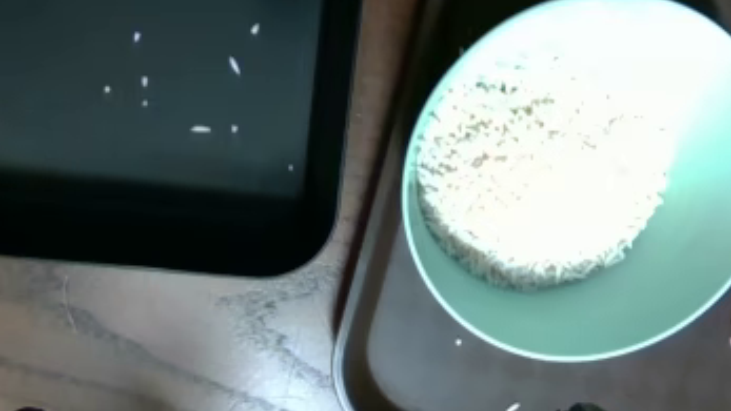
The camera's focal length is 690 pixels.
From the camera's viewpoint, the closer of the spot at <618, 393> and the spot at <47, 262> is the spot at <47, 262>.
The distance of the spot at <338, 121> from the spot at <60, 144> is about 10.3 centimeters.
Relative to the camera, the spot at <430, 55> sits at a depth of 24.8 centimeters.
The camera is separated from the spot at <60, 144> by 24.2 centimeters.
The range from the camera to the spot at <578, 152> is 25.5 centimeters.
